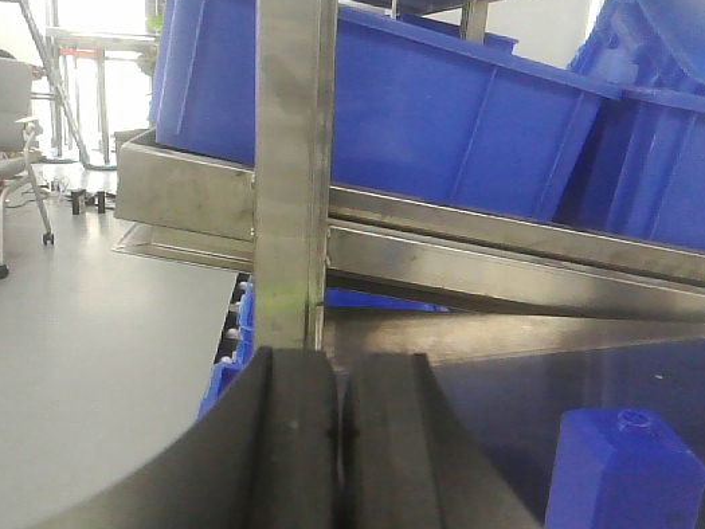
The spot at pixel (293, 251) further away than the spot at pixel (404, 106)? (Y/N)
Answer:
N
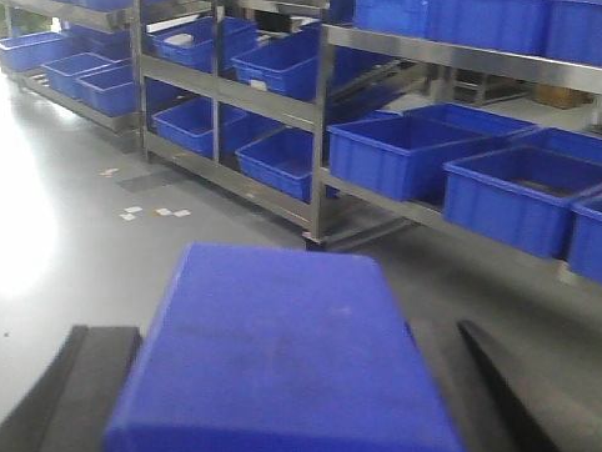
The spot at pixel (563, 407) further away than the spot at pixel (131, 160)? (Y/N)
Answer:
N
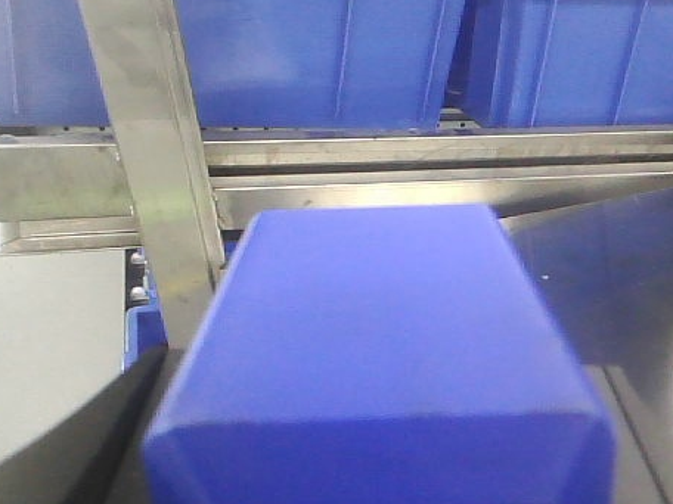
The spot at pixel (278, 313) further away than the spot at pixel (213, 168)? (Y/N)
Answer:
N
